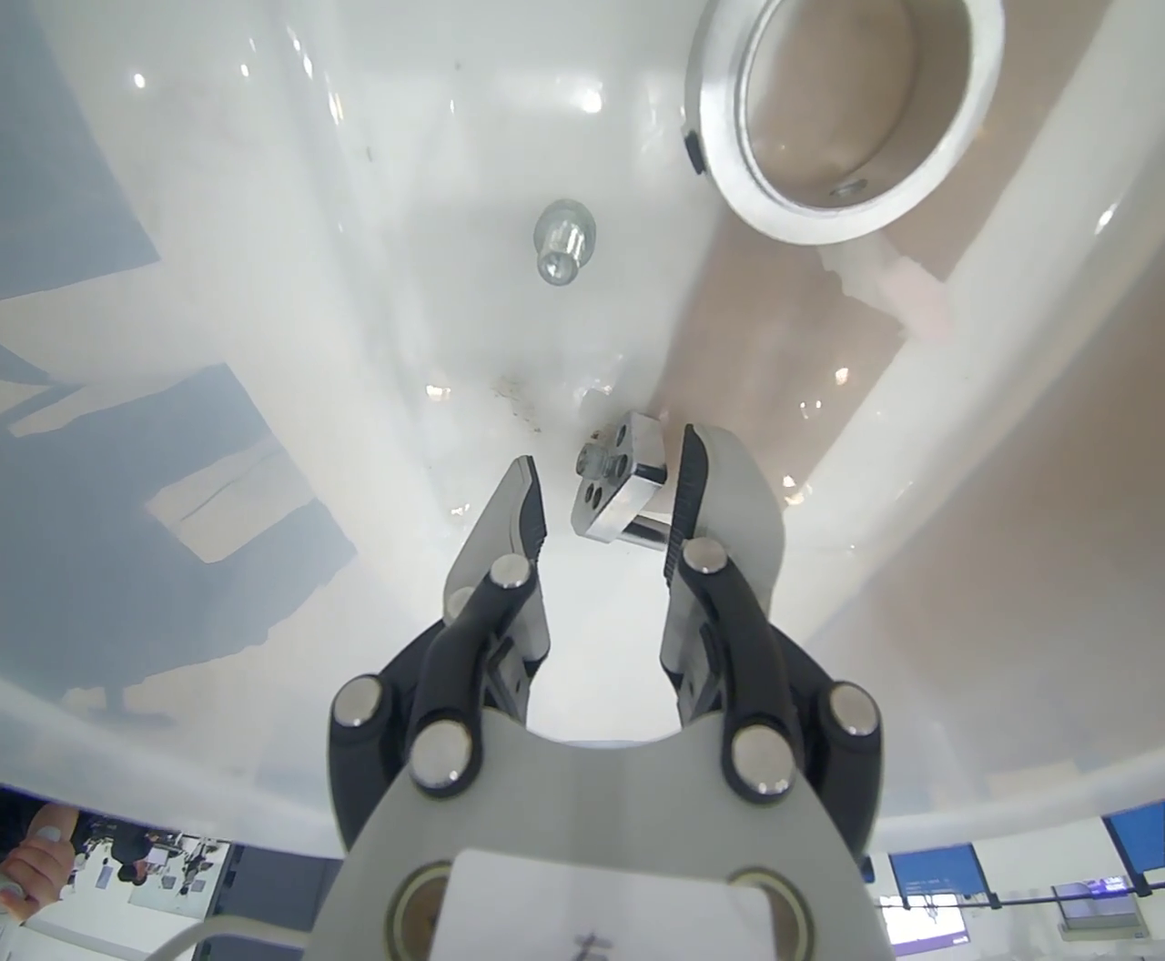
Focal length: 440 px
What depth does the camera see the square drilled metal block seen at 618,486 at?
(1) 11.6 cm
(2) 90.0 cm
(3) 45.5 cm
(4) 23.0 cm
1
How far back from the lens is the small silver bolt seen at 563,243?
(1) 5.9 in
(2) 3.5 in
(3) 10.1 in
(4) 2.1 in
2
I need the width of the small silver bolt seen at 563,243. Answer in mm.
13 mm
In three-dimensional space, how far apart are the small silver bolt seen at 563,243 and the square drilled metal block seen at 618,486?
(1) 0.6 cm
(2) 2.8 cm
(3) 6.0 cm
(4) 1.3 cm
3
